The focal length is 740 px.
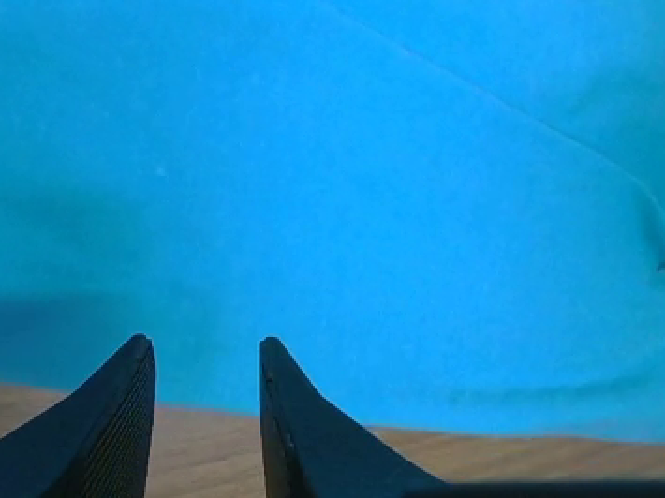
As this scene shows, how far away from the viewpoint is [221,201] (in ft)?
0.610

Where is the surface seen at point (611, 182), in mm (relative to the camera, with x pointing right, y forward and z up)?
(97, 274, 23)

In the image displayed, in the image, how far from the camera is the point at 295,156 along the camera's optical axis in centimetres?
19.6

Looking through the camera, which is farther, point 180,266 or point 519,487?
point 180,266

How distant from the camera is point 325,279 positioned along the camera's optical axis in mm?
210

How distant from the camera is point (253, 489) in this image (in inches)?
8.33

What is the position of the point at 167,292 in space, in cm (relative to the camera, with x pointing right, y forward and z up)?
(-4.2, 18.2, -1.1)

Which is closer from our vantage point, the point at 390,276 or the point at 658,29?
the point at 390,276

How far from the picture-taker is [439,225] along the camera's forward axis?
0.758 feet

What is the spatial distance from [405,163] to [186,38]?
0.251 ft

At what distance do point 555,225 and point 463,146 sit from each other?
54 mm

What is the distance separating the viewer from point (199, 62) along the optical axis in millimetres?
175

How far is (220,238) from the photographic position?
0.616 feet

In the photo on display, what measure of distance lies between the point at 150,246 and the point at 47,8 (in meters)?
0.060

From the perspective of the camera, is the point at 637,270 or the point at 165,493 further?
the point at 637,270

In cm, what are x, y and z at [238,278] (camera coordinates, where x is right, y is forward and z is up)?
(-2.5, 19.4, -0.8)

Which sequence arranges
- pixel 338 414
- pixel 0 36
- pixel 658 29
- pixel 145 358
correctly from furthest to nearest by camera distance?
pixel 658 29, pixel 0 36, pixel 145 358, pixel 338 414

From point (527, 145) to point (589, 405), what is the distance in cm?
11.2

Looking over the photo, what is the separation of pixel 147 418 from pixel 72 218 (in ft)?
0.194

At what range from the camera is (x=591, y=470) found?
0.306 metres

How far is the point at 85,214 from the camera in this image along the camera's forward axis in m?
0.166

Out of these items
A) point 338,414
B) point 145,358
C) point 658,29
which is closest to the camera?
point 338,414

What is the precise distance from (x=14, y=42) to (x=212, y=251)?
0.070 m
